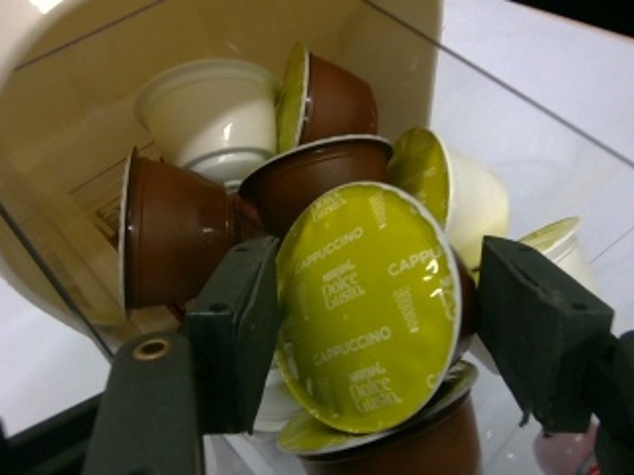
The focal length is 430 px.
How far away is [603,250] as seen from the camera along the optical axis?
26.1 centimetres

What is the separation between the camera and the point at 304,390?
0.288 feet

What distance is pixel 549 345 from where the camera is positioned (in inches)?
2.64

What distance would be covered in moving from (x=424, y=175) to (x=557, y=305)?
6.5cm

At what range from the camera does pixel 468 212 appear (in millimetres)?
118

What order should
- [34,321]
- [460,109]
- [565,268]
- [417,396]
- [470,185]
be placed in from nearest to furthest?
[417,396]
[565,268]
[470,185]
[34,321]
[460,109]

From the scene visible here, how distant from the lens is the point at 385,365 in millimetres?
78

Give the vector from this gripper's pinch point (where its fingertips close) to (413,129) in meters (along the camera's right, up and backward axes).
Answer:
(0.013, 0.041, -0.019)

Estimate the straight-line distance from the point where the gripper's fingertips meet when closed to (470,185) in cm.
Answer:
3.6

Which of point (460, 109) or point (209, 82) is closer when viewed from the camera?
point (209, 82)

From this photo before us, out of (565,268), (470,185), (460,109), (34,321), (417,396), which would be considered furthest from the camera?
(460,109)

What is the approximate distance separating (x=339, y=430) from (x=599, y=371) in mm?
46

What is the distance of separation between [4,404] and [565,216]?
0.366 metres

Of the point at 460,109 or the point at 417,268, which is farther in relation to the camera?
the point at 460,109

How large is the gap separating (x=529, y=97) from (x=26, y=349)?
1.373 ft

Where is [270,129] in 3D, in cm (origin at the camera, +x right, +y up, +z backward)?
(-1.6, 3.7, -15.0)

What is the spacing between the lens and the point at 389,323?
7.9 centimetres

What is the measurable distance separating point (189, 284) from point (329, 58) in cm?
10.7

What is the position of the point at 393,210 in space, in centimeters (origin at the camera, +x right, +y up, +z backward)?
(1.5, 0.5, -8.3)

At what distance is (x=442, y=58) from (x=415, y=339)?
399 millimetres

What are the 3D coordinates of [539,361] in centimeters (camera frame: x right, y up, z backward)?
(3.8, -2.1, -7.0)

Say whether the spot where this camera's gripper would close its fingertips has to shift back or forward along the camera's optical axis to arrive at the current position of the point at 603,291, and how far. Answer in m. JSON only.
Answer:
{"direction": "forward", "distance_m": 0.132}

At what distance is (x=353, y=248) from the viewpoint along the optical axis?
0.280 feet

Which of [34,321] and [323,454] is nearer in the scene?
[323,454]

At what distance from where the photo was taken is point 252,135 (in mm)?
145

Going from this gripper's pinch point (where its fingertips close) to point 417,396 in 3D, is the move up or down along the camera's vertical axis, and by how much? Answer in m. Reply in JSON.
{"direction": "down", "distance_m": 0.020}

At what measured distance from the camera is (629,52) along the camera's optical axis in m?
0.378
